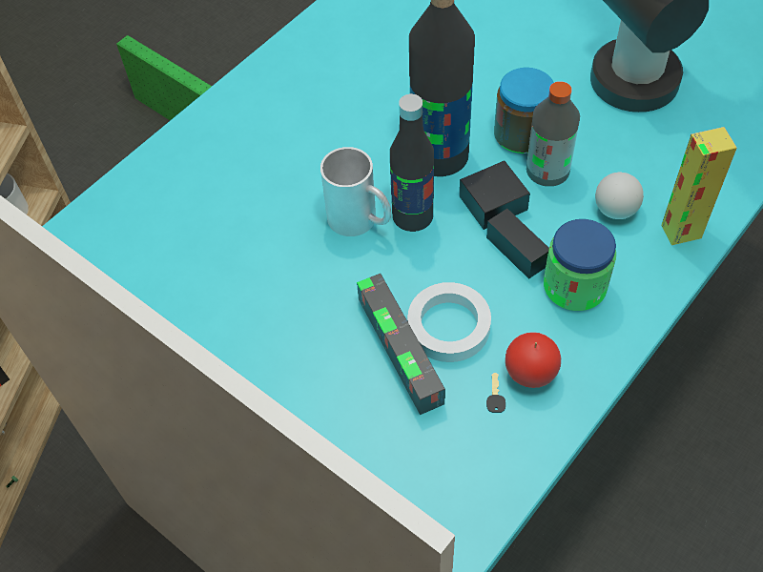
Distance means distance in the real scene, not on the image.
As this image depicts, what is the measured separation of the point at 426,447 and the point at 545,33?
0.770 m

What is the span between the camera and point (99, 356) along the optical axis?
119.5cm

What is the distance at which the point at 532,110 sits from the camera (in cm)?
141.4

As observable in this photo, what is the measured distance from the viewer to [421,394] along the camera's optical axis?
1.225 meters

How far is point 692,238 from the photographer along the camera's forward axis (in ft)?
4.552

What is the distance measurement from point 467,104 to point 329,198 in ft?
0.766

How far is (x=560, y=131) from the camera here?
135.9cm

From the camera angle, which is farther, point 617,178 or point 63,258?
point 617,178

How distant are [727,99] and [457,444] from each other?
728 mm

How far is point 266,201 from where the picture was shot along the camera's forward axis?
1.461 metres

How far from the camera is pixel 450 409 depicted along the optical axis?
126.0 cm

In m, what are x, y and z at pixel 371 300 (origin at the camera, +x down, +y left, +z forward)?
(0.020, 0.013, 1.305)

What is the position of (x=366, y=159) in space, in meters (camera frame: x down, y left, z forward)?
(-0.174, 0.020, 1.361)

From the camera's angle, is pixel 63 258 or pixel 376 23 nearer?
pixel 63 258

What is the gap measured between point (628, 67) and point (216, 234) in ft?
2.197

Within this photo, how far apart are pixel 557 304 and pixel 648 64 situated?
42.1cm

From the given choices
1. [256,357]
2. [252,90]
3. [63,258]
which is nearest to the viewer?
[63,258]

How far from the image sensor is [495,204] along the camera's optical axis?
1.390 metres

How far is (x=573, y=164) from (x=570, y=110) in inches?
5.57

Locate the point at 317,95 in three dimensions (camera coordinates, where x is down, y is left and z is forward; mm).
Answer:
(-304, 103, 1577)

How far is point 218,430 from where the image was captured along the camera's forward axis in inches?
41.20

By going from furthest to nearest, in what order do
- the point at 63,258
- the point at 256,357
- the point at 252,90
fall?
the point at 252,90 → the point at 256,357 → the point at 63,258

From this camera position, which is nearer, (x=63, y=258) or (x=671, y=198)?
(x=63, y=258)
